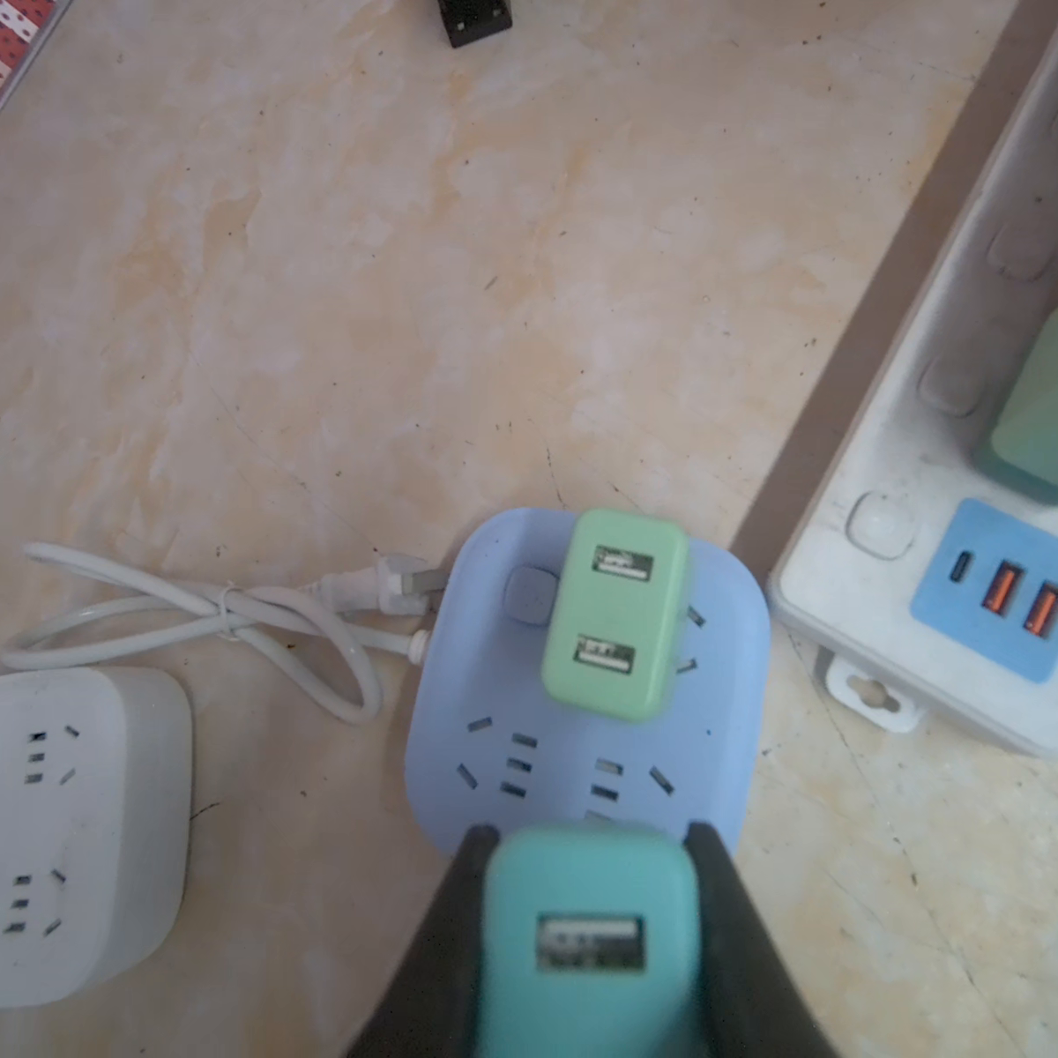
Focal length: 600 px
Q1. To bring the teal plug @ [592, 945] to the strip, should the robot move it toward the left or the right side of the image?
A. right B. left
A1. A

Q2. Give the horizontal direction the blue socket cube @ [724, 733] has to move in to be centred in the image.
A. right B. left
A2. B

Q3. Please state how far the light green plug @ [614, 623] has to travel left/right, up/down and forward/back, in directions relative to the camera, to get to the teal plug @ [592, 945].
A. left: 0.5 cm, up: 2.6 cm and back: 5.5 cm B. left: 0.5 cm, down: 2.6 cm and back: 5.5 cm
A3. B

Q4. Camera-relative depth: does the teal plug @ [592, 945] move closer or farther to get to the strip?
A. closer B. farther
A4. B

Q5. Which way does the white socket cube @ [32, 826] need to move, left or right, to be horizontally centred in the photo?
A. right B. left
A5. A

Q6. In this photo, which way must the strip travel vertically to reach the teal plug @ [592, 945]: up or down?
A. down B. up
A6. A

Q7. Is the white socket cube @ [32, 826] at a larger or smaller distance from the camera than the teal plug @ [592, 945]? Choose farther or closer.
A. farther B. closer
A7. A

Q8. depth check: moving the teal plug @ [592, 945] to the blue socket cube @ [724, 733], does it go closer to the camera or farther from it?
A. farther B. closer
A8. A

